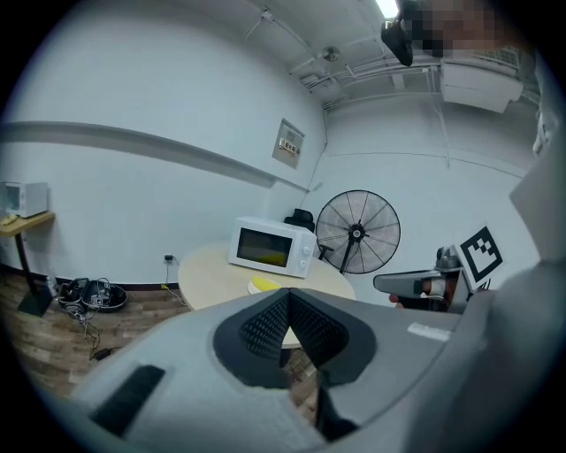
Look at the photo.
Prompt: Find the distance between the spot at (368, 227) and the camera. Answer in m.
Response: 1.114 m

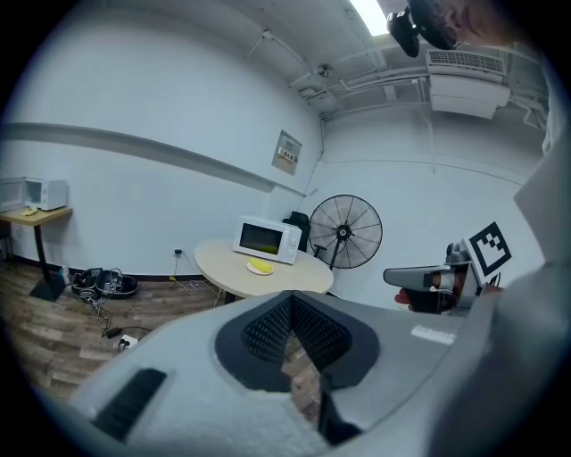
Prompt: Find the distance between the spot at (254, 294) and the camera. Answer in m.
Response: 0.508 m

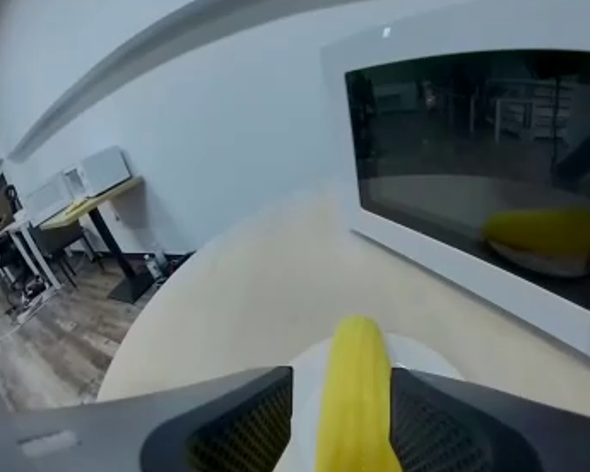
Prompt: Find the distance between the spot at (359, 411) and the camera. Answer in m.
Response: 0.127 m

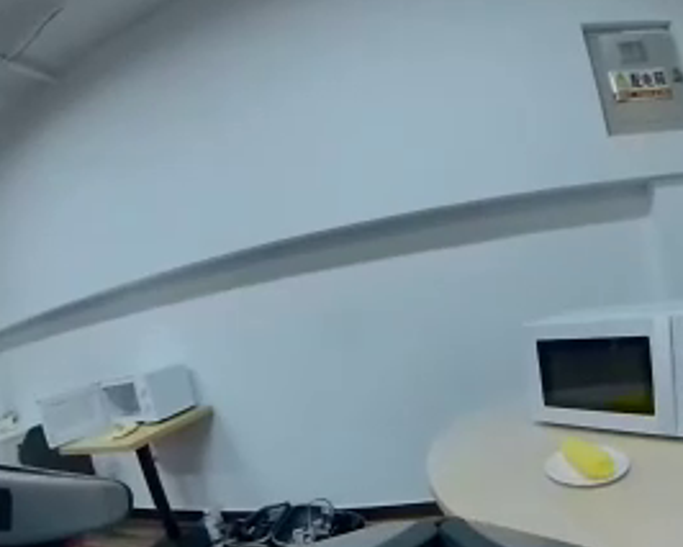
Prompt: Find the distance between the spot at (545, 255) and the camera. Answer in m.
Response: 1.577 m

